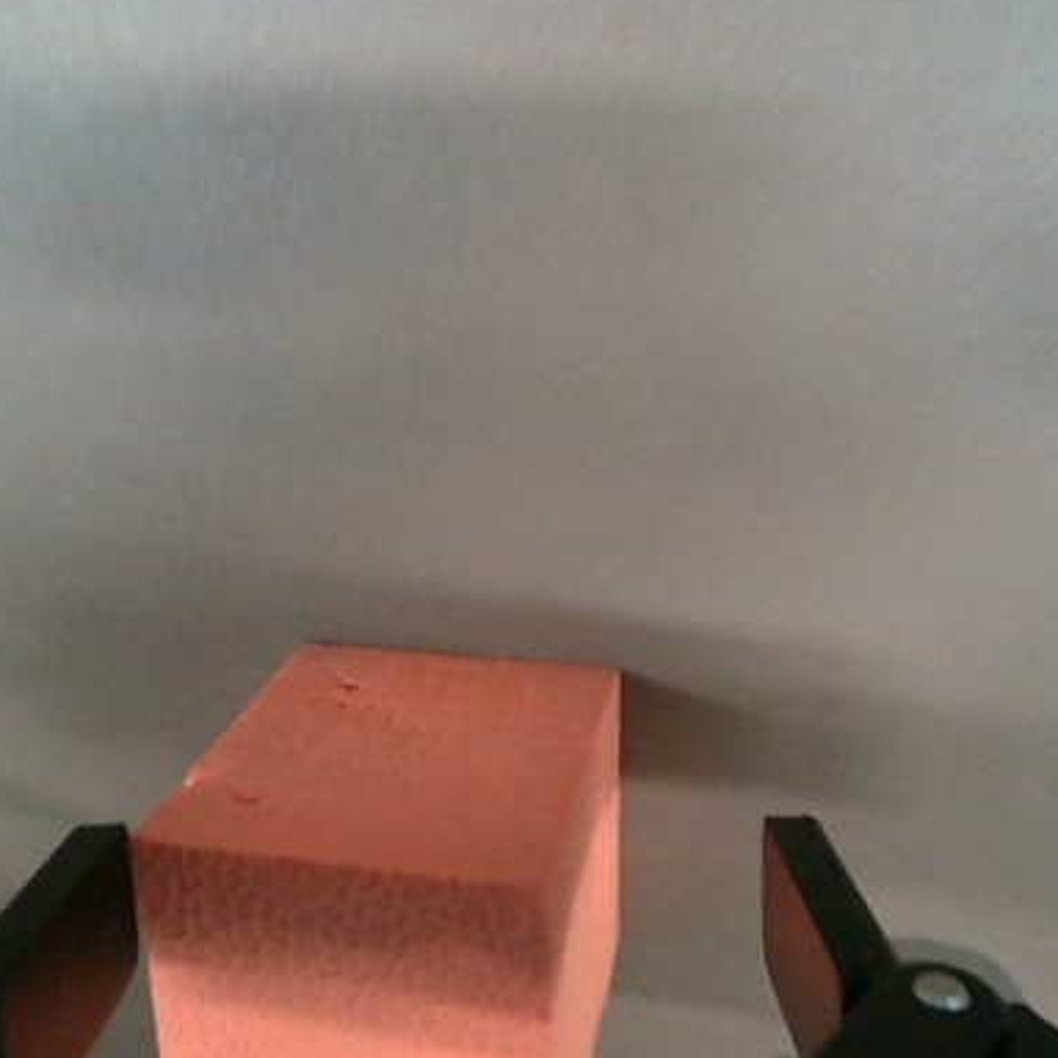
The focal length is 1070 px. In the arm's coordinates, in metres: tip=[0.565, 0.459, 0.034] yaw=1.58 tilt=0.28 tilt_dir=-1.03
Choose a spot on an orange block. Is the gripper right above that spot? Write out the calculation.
Orange block: pixel (377, 885)
Spot straight below the gripper: (450, 838)
Error right in the image ~ 0.000 m
Error up in the image ~ 0.014 m (measured parallel to the ground, though from here the point appears below the landing spot)
Image right, in the arm's axes = (cos(yaw), sin(yaw)) = (cos(1.58), sin(1.58)) = (-0.009, 1.000)
Image up, in the arm's axes = (-sin(yaw), cos(yaw)) = (-1.000, -0.009)
Move = error right * image right + error up * image up = 0.000 * (-0.009, 1.000) + 0.014 * (-1.000, -0.009) = (-0.014, 0.000) m
Goal = tip + move = (0.565, 0.459) + (-0.014, 0.000) = (0.551, 0.459) m
Length of the move = sqrt((-0.014)**2 + 0.000**2) = 0.014 m
Lined up (within 0.02 m)? 0.014 < 0.02, so yes
